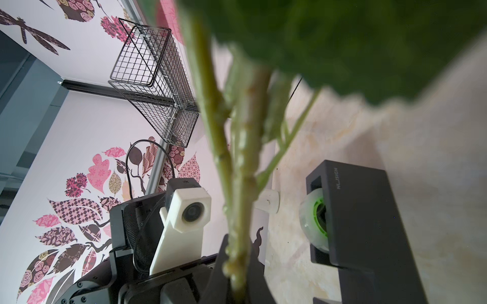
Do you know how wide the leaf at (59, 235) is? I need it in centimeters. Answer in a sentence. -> The leaf at (59, 235) is approximately 6 centimetres in width.
